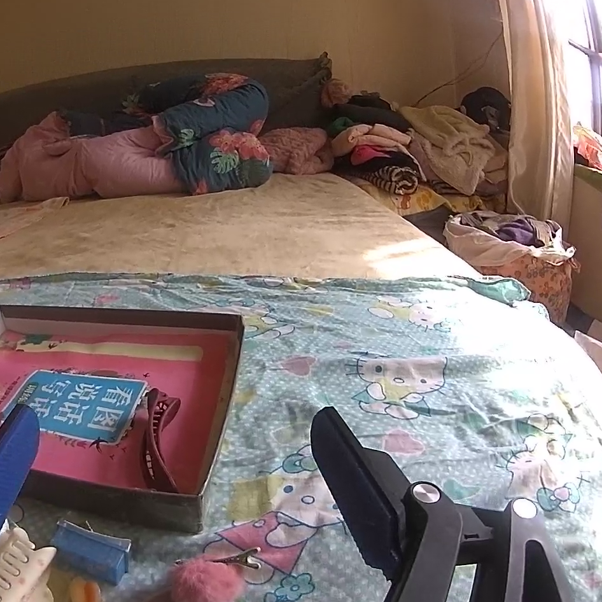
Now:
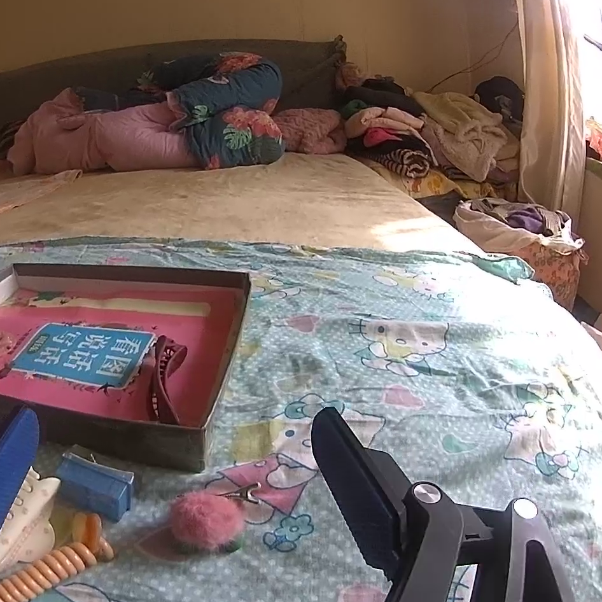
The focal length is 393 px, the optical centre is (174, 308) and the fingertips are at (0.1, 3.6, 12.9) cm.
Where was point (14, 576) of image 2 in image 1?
out of view
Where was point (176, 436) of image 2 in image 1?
[173, 503]
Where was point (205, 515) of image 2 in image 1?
[204, 583]
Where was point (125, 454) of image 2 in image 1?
[121, 517]
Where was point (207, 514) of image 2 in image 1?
[207, 582]
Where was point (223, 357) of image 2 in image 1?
[217, 407]
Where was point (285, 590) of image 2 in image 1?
out of view
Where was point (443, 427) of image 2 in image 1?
[444, 472]
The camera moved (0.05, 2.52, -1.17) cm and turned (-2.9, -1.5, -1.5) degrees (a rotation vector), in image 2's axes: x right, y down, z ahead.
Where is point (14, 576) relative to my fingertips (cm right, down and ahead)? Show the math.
Match in image 1: out of view, so can't triangulate
Estimated depth ≈ 15.8 cm
Right of the camera ≈ -8.4 cm
Down from the camera ≈ 14.1 cm
From the fingertips = (right, down, depth) - fingertips = (-8.4, 14.1, 15.8) - (0.1, 3.6, 12.9) = (-8.5, 10.5, 2.9) cm
Between the fingers? no
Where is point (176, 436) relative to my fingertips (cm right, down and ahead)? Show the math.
Match in image 1: (173, 503)
Lens distortion: too large to triangulate
Estimated depth ≈ 21.7 cm
Right of the camera ≈ 0.1 cm
Down from the camera ≈ 7.4 cm
From the fingertips = (right, down, depth) - fingertips = (0.1, 7.4, 21.7) - (0.1, 3.6, 12.9) = (0.0, 3.8, 8.8) cm
Between the fingers? no
